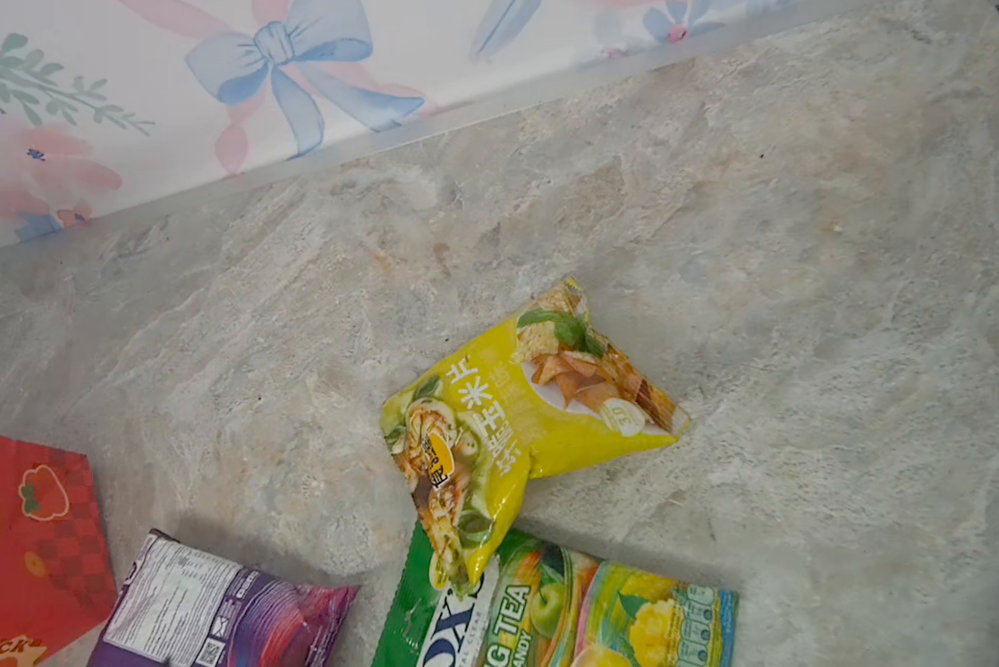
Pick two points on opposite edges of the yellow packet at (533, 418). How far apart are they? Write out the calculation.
Real size ≈ 13.2 cm
Edge pixels: (416, 505), (622, 353)
Size in pixels = √((622 − 416)² + (505 − 353)²) = 256 px
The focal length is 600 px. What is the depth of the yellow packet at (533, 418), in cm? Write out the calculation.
Depth = focal length × real size / size in pixels = 600 × 13.2 / 256 = 30.9 cm
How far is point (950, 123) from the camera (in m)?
0.350
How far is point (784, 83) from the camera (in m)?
0.394
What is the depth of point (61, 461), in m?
0.402
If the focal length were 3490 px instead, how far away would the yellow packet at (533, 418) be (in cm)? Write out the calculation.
Depth = focal length × real size / size in pixels = 3490 × 13.2 / 256 = 180.0 cm
